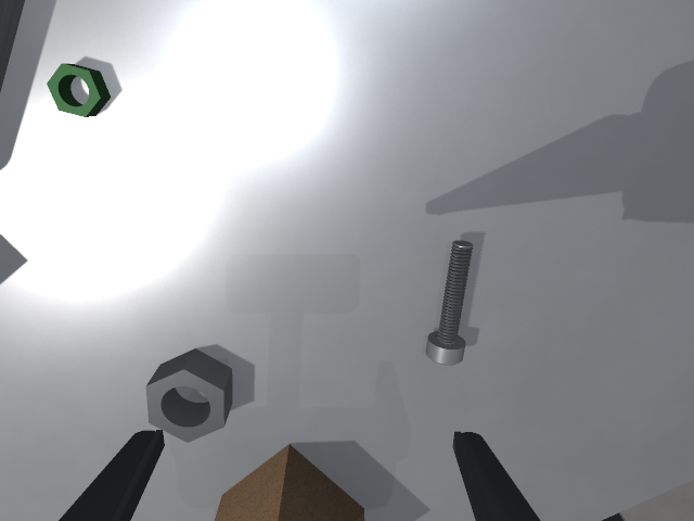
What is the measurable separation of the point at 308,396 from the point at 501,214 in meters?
0.141

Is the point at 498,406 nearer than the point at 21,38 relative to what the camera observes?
No

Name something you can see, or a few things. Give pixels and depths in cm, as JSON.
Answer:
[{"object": "bolt", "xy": [447, 337], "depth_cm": 24.2}, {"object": "nut", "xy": [183, 410], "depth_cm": 26.1}]

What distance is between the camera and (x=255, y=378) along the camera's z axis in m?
0.265

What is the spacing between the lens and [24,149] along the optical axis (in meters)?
0.222

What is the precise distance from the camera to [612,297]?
250 mm

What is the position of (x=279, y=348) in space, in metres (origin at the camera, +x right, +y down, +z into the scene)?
(-0.036, 0.047, 0.259)

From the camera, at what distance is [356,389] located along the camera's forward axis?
268mm

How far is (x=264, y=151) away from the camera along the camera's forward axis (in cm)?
22.4

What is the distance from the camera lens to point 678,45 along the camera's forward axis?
21.0 centimetres

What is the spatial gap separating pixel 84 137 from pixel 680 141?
272 millimetres

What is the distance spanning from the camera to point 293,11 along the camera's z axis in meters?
0.204

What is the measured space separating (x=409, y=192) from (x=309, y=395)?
124mm

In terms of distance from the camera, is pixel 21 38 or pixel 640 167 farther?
pixel 640 167

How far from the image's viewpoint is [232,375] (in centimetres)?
26.4

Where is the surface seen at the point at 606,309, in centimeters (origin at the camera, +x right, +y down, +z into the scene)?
(13.4, 2.6, 25.3)

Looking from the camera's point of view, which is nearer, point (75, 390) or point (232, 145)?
point (232, 145)

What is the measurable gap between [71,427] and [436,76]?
0.268m
